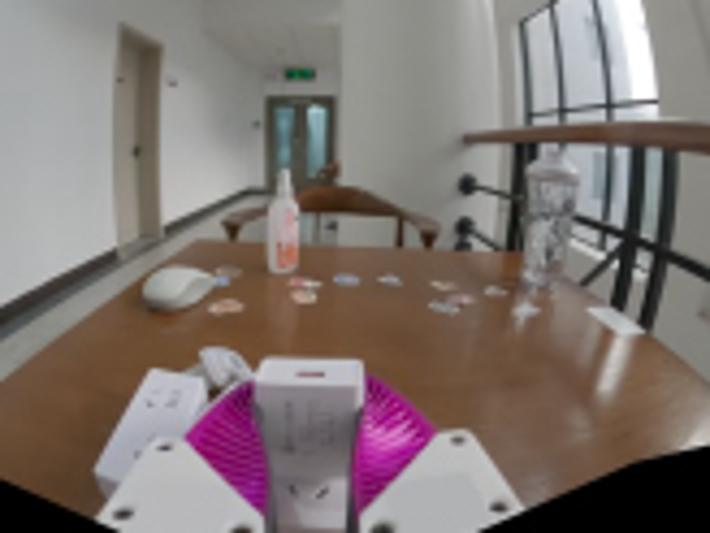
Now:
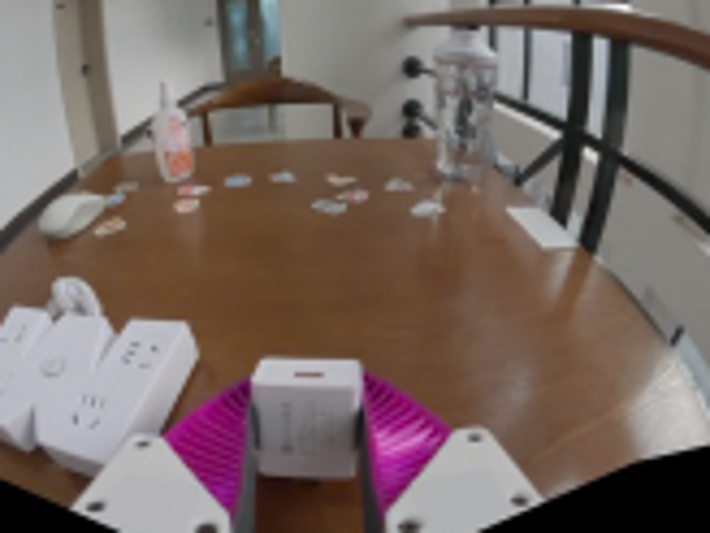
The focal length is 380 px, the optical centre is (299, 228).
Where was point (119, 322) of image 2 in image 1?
hidden
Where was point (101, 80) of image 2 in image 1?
[151, 165]
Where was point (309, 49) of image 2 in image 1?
[370, 162]
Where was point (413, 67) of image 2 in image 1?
[468, 184]
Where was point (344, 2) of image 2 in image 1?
[407, 116]
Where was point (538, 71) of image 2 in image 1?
hidden
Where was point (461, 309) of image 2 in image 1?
[577, 383]
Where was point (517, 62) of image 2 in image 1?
hidden
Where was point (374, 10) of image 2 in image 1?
[435, 127]
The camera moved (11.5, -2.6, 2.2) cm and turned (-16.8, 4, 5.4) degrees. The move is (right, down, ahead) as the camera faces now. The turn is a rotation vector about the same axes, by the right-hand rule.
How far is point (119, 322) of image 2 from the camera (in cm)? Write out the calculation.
In image 1: hidden, so can't triangulate
Depth by eye ≈ 27.8 cm
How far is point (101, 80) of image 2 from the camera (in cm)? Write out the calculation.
In image 1: (151, 165)
Lens distortion: too large to triangulate
Depth by eye ≈ 323.5 cm
